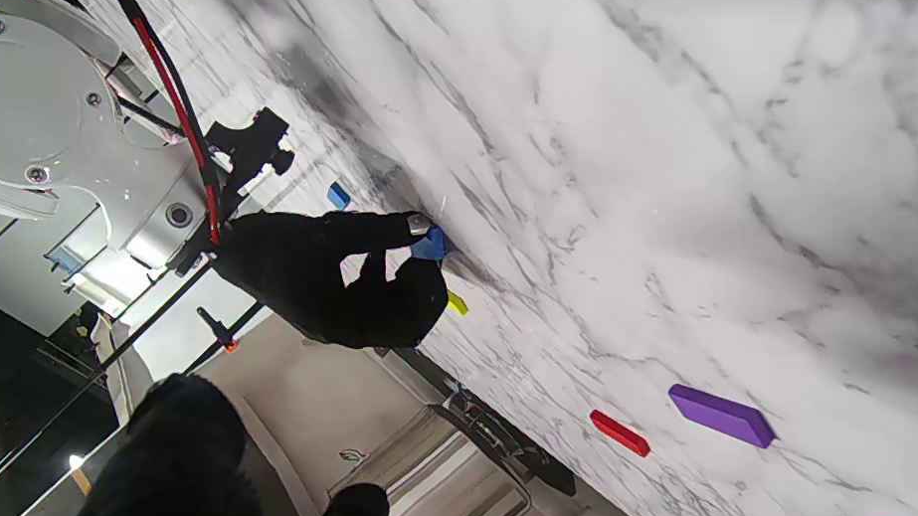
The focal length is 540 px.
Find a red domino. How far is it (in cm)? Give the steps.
Pixel: (602, 420)
Opposite edges: (591, 414), (648, 451)
Size in pixels = √((648 − 591)² + (451 − 414)²) = 68 px
Physical size ≈ 4.6 cm
Distance from the camera = focal length × physical size ÷ size in pixels = 540 × 4.6 ÷ 68 = 36.5 cm
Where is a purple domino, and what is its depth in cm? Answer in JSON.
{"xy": [730, 418], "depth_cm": 23.1}
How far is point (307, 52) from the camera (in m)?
0.289
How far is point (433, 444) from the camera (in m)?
0.895
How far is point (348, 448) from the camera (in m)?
0.967
